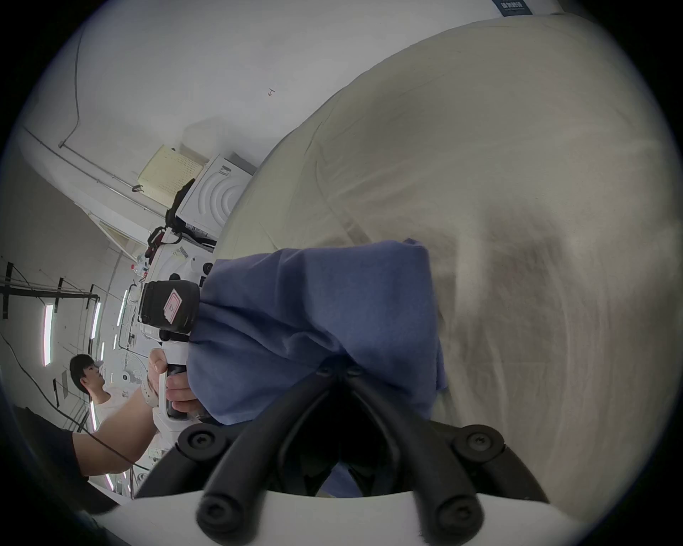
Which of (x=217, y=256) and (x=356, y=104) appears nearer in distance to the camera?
(x=356, y=104)

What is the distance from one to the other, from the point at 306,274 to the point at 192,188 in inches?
53.98

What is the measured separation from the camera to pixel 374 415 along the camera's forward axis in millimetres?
60

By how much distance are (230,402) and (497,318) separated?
0.497ft

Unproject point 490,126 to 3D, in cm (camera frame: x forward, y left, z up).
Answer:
(9.9, -11.4, 11.3)

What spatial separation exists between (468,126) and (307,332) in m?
0.193

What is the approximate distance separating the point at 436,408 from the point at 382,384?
3.1 centimetres

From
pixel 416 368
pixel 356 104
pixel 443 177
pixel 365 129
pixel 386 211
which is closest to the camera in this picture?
pixel 416 368

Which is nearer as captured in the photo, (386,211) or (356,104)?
(386,211)

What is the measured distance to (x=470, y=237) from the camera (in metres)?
0.093

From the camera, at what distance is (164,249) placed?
846mm

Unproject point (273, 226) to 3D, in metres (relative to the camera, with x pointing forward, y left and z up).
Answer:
(0.325, 0.117, 0.080)

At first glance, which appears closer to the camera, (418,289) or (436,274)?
(418,289)

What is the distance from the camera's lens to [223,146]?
116.8cm

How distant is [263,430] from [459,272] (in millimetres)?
108

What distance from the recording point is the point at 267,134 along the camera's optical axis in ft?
3.466

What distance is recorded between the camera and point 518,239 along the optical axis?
0.073 meters

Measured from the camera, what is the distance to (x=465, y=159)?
10.9 cm

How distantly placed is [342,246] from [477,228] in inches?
4.13

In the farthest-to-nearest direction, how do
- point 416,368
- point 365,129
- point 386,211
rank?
point 365,129
point 386,211
point 416,368

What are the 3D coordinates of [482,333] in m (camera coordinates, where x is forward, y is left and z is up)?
(0.073, -0.062, -0.027)

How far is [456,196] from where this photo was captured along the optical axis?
0.350 ft

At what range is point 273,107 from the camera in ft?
2.829
